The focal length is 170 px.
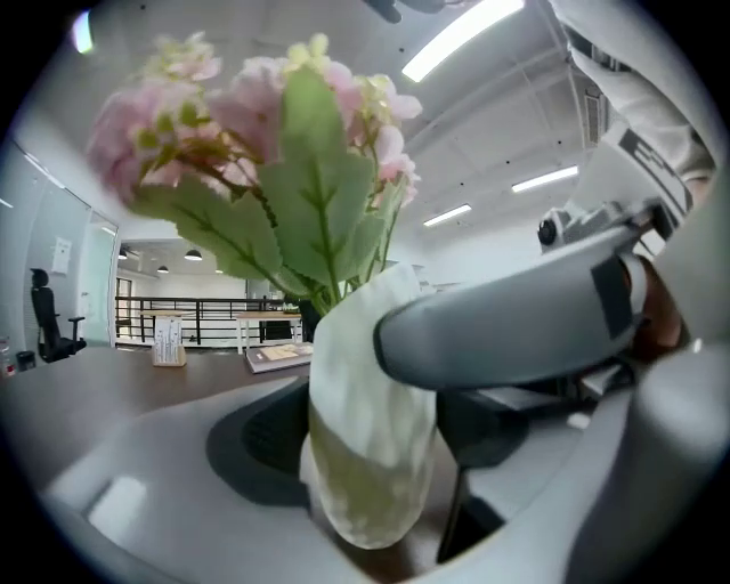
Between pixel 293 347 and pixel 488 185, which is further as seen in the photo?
pixel 488 185

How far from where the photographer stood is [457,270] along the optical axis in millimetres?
4551

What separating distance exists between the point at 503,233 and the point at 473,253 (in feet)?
3.078

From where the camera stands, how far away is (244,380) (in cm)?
33.2

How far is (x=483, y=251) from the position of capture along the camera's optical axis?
3.976 m

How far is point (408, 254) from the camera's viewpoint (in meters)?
4.953

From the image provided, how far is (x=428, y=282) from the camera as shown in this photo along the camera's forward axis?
5307 mm

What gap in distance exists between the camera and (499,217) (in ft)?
11.688

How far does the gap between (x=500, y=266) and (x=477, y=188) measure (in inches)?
76.68

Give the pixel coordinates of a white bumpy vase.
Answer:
(371, 446)

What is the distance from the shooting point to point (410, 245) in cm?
502.3

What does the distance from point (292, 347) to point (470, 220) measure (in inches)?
206.12

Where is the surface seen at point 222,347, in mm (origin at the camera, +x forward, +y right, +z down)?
(2547, -2702, 1036)

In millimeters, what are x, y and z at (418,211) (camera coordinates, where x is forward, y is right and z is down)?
(4171, 1292, -2102)

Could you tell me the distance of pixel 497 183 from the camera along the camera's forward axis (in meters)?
2.667

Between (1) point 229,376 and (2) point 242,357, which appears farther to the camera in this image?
(2) point 242,357

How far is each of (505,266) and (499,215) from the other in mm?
1350
